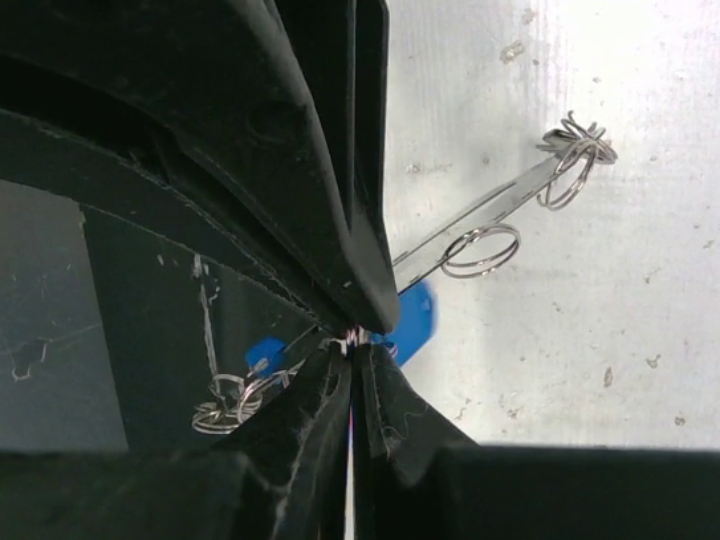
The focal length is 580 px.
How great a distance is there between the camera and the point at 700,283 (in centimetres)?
28.5

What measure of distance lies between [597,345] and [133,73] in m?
0.291

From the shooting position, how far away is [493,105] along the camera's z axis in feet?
0.925

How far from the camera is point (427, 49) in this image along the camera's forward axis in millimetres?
281

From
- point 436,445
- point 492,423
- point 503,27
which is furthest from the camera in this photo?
point 492,423

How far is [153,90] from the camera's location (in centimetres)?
6.5

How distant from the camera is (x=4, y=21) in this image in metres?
0.048

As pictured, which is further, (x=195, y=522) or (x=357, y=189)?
(x=357, y=189)

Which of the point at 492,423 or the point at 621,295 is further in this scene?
the point at 492,423

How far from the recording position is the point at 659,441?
12.18 inches

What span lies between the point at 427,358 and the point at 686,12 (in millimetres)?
208

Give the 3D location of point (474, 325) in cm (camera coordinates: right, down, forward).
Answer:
(6.2, 3.0, 31.2)

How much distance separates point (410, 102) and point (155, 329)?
0.657ft

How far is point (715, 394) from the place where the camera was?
297mm

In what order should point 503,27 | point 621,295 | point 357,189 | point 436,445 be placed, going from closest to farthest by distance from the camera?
point 436,445 → point 357,189 → point 503,27 → point 621,295

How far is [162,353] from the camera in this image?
1.157 feet

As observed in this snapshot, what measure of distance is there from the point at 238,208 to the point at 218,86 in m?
0.035

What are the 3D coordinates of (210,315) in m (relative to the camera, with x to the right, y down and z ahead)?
(-0.088, 0.027, 0.340)

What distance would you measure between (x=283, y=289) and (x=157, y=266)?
0.240m

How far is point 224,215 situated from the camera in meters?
0.099

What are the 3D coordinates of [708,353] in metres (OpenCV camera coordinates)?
(0.180, 0.043, 0.293)

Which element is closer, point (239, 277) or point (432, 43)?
point (432, 43)

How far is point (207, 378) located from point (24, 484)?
33.1 centimetres
